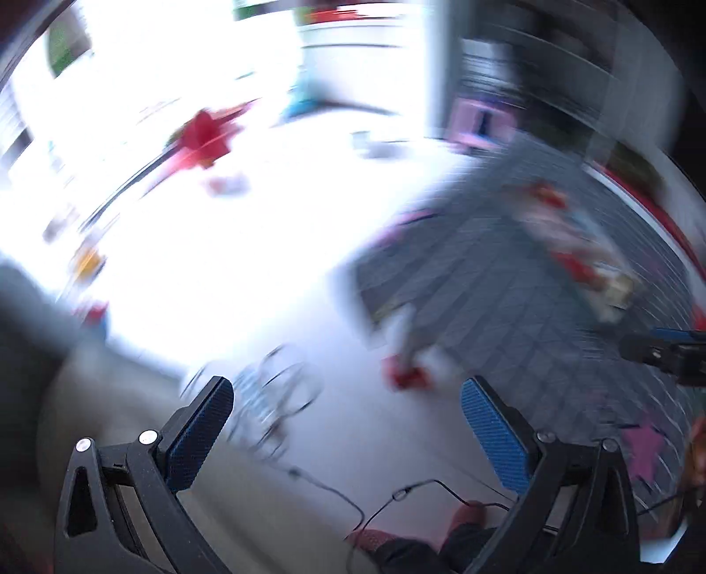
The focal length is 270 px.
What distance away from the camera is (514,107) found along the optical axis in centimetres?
105.4

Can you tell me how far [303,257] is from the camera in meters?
1.223

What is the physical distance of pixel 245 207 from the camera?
1439mm

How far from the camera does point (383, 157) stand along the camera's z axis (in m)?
1.666

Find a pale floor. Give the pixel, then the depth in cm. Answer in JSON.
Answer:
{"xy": [344, 424], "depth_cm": 63.6}

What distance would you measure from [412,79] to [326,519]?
2.684m

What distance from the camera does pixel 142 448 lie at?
0.056m

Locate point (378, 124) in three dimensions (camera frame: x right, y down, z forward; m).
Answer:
(0.271, -1.557, 1.975)

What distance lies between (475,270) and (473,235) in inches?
2.82

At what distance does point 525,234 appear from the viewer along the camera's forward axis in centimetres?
38.6

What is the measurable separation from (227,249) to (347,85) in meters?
2.182

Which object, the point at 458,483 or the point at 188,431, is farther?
the point at 458,483

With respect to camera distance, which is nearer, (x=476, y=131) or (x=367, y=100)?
(x=476, y=131)

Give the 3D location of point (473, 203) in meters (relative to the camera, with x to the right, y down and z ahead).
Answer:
(0.223, -0.178, 0.421)

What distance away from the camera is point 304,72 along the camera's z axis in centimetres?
217.7

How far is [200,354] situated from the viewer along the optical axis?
1.008m

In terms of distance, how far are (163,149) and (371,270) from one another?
8.826 ft

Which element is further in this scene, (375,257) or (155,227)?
(155,227)
